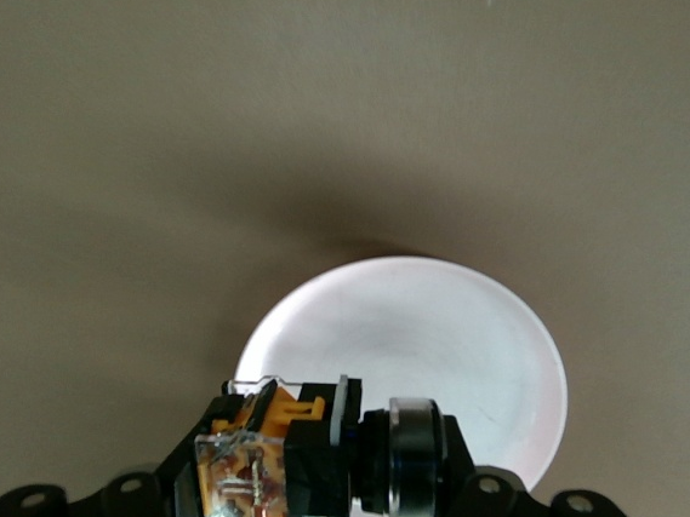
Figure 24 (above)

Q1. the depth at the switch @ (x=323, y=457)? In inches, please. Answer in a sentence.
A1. The estimated depth of the switch @ (x=323, y=457) from the camera is 4.7 inches.

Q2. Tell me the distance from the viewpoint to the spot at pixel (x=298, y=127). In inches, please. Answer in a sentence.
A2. By my estimate, the spot at pixel (x=298, y=127) is 9.4 inches from the camera.

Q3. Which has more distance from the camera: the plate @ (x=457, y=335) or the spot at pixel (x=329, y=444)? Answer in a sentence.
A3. Of the spot at pixel (x=329, y=444) and the plate @ (x=457, y=335), the more distant from the viewpoint is the plate @ (x=457, y=335).

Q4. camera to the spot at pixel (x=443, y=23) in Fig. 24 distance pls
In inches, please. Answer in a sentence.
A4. The spot at pixel (x=443, y=23) in Fig. 24 sits 8.8 inches from the camera.

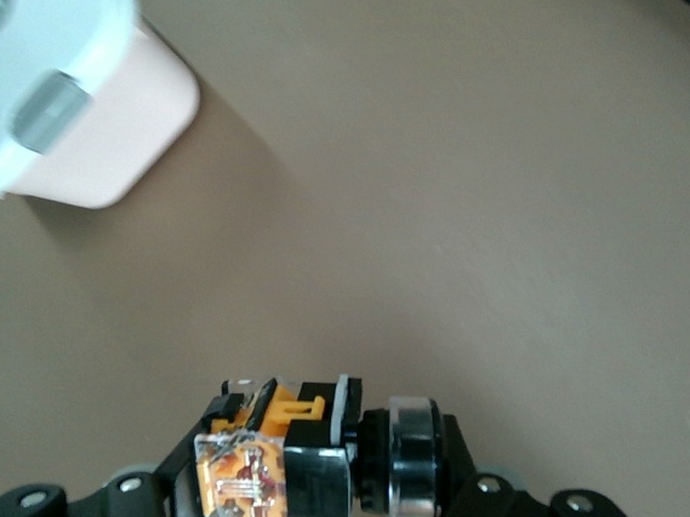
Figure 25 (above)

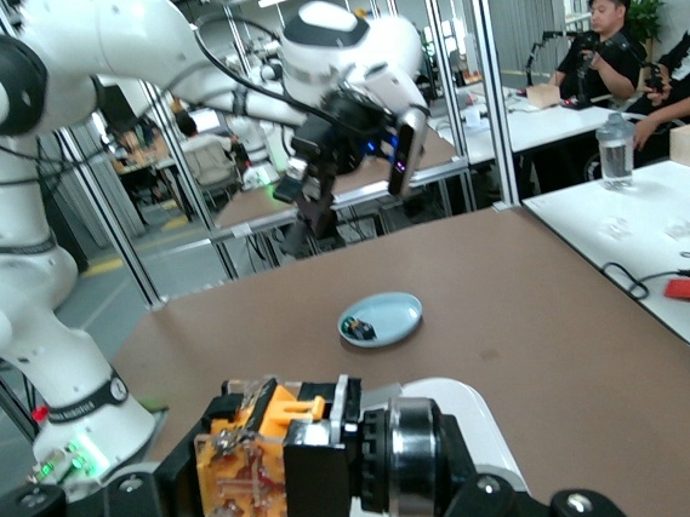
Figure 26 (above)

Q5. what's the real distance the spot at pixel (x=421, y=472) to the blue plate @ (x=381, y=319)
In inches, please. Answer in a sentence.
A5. Measured point to point, the spot at pixel (x=421, y=472) and the blue plate @ (x=381, y=319) are 35.2 inches apart.

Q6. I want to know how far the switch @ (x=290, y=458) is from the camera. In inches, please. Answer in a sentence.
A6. Looking through the camera, the switch @ (x=290, y=458) is about 4.8 inches away.

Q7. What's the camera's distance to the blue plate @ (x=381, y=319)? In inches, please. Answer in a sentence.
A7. Along the camera's viewing axis, the blue plate @ (x=381, y=319) is 39.8 inches out.

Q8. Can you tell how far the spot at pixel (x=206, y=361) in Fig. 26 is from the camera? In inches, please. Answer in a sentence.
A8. From the lens, the spot at pixel (x=206, y=361) in Fig. 26 is about 42.7 inches away.

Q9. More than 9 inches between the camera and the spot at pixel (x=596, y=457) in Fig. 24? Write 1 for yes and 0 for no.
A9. 1

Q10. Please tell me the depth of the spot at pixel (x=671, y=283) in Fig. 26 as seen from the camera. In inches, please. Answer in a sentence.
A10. From the lens, the spot at pixel (x=671, y=283) in Fig. 26 is about 32.5 inches away.

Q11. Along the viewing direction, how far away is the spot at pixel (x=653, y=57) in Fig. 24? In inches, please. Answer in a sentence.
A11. The spot at pixel (x=653, y=57) in Fig. 24 lies at roughly 8.8 inches from the camera.

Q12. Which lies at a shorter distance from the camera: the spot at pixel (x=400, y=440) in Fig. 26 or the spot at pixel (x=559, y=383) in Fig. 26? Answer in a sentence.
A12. Looking at the spot at pixel (x=400, y=440) in Fig. 26 and the spot at pixel (x=559, y=383) in Fig. 26, what sits nearer the lens is the spot at pixel (x=400, y=440) in Fig. 26.

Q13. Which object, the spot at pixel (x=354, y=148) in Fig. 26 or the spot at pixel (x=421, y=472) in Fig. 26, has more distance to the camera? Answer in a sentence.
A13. Of the spot at pixel (x=354, y=148) in Fig. 26 and the spot at pixel (x=421, y=472) in Fig. 26, the one sitting further away is the spot at pixel (x=354, y=148) in Fig. 26.

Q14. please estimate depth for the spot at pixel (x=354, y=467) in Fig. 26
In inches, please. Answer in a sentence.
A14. The camera sees the spot at pixel (x=354, y=467) in Fig. 26 at a depth of 5.0 inches.

